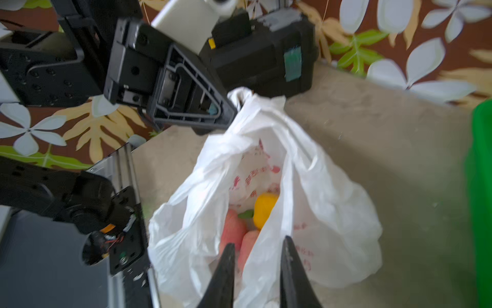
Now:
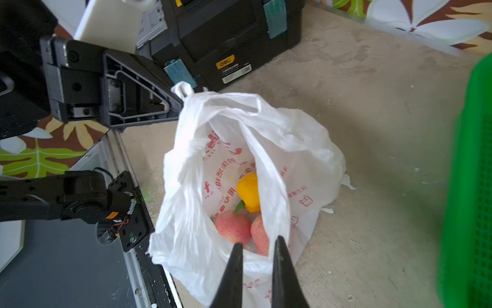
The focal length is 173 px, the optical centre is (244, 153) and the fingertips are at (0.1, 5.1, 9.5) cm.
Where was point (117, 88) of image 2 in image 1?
[172, 82]
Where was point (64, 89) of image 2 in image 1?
[122, 70]
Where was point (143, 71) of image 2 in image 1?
[203, 70]
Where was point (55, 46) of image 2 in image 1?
[130, 27]
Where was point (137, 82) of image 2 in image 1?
[194, 79]
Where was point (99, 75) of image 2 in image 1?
[160, 65]
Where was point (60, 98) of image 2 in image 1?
[116, 77]
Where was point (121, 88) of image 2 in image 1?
[176, 83]
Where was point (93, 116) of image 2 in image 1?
[140, 105]
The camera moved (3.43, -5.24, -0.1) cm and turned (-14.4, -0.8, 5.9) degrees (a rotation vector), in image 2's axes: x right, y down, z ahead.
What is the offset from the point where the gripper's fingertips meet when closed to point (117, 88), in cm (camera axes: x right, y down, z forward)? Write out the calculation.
Match in image 1: (172, 82)
Lens distortion: small
Corrected for the turn = (172, 82) rotated by (14.4, 0.8, -5.9) degrees = (154, 34)
Shift in y = 34 - 88 = -54 px
Pixels from centre = 34 - 153 = -119 px
Depth = (focal length · move down - pixels from centre · move ahead) / shift = (173 · (-5.24) - (-119) · (-0.1)) / (-54) = (-906.52 - 11.9) / (-54) = -918.42 / (-54) = 17.0 cm
Right of the camera ≈ -12.6 cm
Down from the camera ≈ -6.0 cm
Offset = (right, down, depth) - fingertips = (-12.6, -6.0, 17.0) - (0.1, 5.1, 9.5) = (-12.7, -11.1, 7.5) cm
Between the fingers? no
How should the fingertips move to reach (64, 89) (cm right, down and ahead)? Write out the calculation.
Match in image 1: (122, 70)
Lens distortion: small
Corrected for the turn = (122, 70) rotated by (14.4, 0.8, -5.9) degrees = (95, 25)
Shift in y = 25 - 89 = -64 px
Pixels from centre = 25 - 153 = -128 px
Depth = (focal length · move down - pixels from centre · move ahead) / shift = (173 · (-5.24) - (-128) · (-0.1)) / (-64) = (-906.52 - 12.8) / (-64) = -919.32 / (-64) = 14.4 cm
Right of the camera ≈ -15.1 cm
Down from the camera ≈ -5.0 cm
Offset = (right, down, depth) - fingertips = (-15.1, -5.0, 14.4) - (0.1, 5.1, 9.5) = (-15.2, -10.1, 4.9) cm
Between the fingers? no
